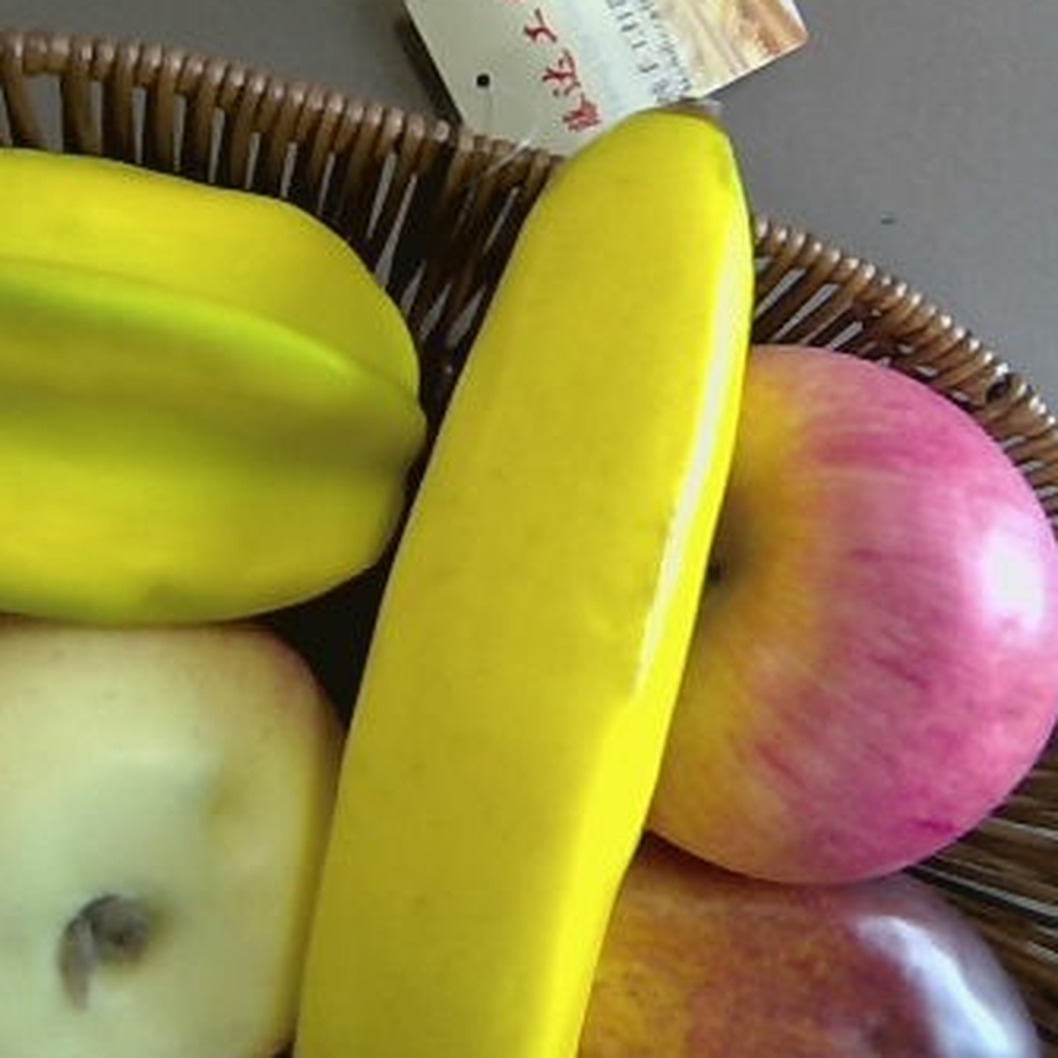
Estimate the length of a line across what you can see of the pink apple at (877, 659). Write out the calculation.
Real span ≈ 7.3 cm
Edge pixels: (830, 878), (935, 394)
Apparent span = √((935 − 830)² + (878 − 394)²) = 495 px
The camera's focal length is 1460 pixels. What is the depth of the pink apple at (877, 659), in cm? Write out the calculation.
Depth = focal length × real span / apparent span = 1460 × 7.3 / 495 = 21.5 cm
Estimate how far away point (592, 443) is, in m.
0.183
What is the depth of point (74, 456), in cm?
19.8
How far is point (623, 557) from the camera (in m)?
0.180
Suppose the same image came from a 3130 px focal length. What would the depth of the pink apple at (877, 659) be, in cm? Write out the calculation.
Depth = focal length × real span / apparent span = 3130 × 7.3 / 495 = 46.2 cm
